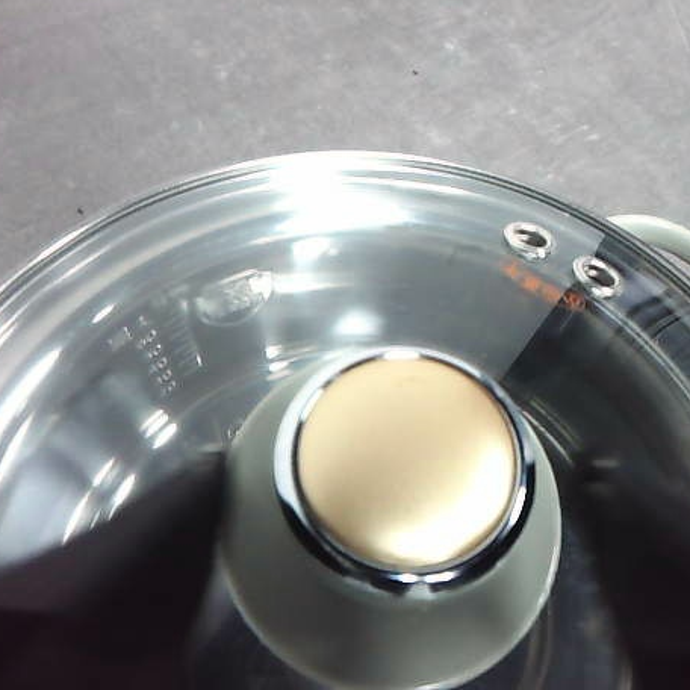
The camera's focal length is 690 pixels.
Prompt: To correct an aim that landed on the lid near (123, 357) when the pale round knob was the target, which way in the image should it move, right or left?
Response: Right.

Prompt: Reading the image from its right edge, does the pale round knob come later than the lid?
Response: No.

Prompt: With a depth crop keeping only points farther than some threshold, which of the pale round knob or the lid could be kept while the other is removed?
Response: The lid.

